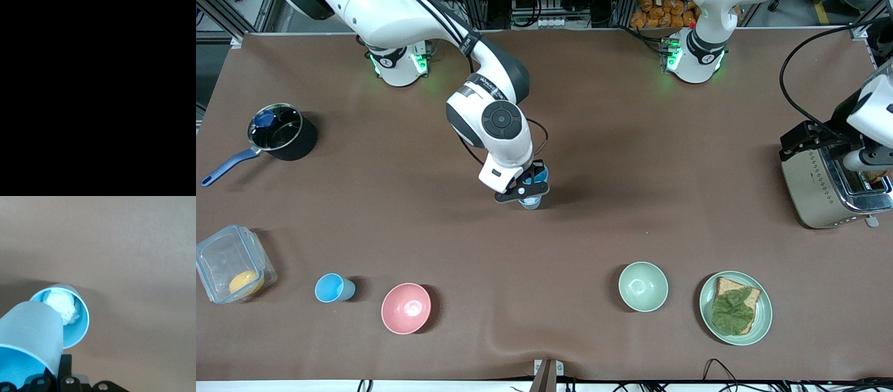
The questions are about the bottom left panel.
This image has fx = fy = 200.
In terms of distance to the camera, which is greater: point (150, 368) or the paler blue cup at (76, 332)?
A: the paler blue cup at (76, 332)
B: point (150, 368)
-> B
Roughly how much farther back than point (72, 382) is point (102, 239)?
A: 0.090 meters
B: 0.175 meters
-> B
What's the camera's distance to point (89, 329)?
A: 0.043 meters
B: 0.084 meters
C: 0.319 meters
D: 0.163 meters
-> C
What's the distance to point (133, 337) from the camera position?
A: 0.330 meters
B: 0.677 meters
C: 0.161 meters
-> A
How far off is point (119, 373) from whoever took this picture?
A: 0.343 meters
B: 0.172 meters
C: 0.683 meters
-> A
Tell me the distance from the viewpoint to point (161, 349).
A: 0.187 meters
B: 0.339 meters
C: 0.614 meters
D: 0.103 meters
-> B
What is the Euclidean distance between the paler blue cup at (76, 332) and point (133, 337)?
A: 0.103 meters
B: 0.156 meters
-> A
